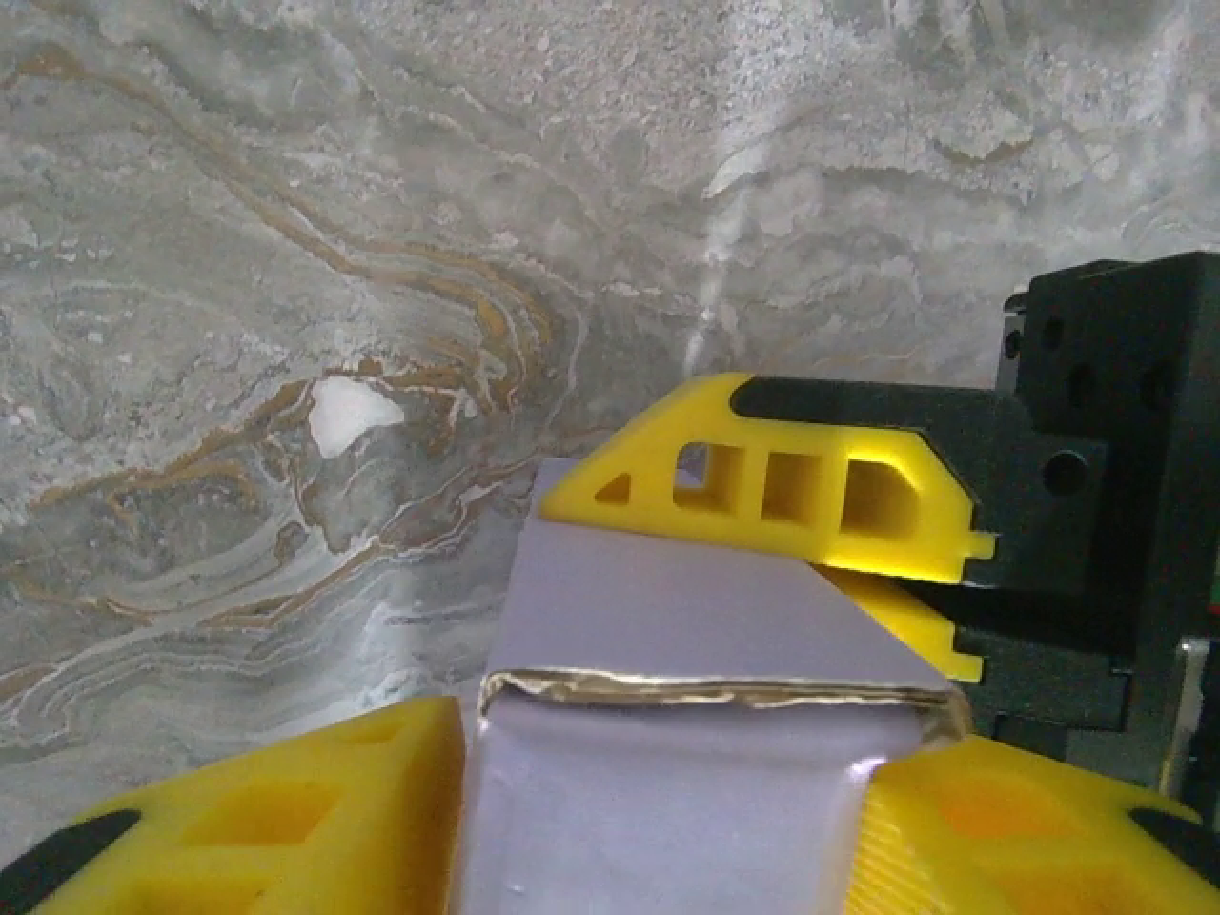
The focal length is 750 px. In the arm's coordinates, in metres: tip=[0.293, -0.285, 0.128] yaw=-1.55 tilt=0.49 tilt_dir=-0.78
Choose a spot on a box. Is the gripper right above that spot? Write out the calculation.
Box: pixel (692, 706)
Where the gripper would land: (629, 740)
Error right in the image: about -0.007 m (measured in the arm's xy plane; from this camera angle, the point appears right of the landing spot)
Error up in the image: about 0.018 m
Image right, in the arm's axes = (cos(yaw), sin(yaw)) = (cos(-1.55), sin(-1.55)) = (0.021, -1.000)
Image up, in the arm's axes = (-sin(yaw), cos(yaw)) = (1.000, 0.021)
Move = error right * image right + error up * image up = -0.007 * (0.021, -1.000) + 0.018 * (1.000, 0.021) = (0.018, 0.007) m
New position = tip + move = (0.293, -0.285) + (0.018, 0.007) = (0.311, -0.278) m
Distance to move = sqrt(0.018^2 + 0.007^2) = 0.019 m
Lined up (within 0.02 m)? 0.019 < 0.02, so yes
